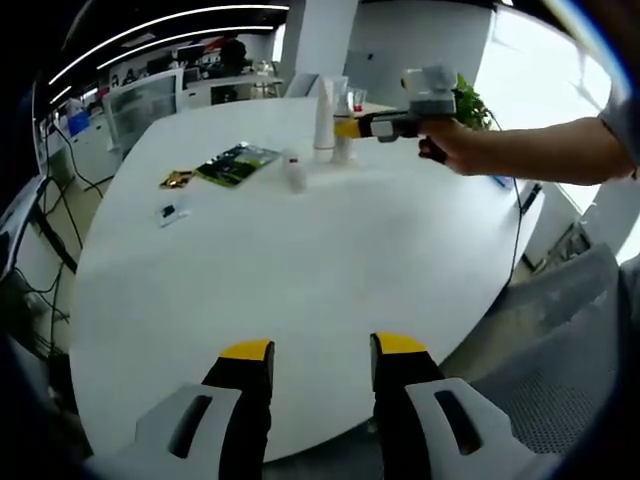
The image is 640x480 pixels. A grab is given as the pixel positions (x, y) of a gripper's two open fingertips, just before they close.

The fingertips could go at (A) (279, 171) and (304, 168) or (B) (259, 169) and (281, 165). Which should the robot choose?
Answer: A

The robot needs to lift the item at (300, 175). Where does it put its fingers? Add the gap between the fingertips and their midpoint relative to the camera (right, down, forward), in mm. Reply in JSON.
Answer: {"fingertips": [[277, 172], [305, 168]], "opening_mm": 54, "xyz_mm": [-58, -127, 369]}

